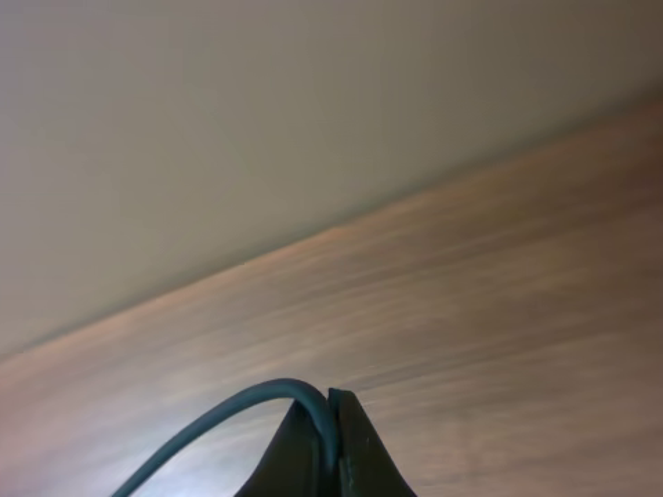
(1) Report the depth value at the spot at (159,327).
Options: 15 inches | 43 inches | 25 inches | 72 inches
Solution: 25 inches
(2) How far off is the spot at (463,418) from whoever took this picture?
Options: 52 inches | 9 inches | 17 inches | 29 inches
Solution: 17 inches
(3) What's the depth to the spot at (118,334)?
Options: 26 inches | 46 inches
Solution: 26 inches
(4) Determine whether the spot at (79,79) is located at a distance greater than 10 inches from the camera.
Options: Yes | No
Solution: Yes
(5) how far apart the spot at (463,418) and the spot at (131,351)
Options: 35 inches | 18 inches
Solution: 18 inches
(6) I'm wondering how far the spot at (551,238) is from the spot at (118,334).
Options: 14 inches | 8 inches | 24 inches
Solution: 24 inches
(7) Distance of the spot at (551,238) from the lens?
Options: 19 inches | 83 inches | 40 inches | 173 inches
Solution: 19 inches
(8) 50 inches — is the spot at (131,351) closer than that to the camera?
Options: No | Yes
Solution: Yes
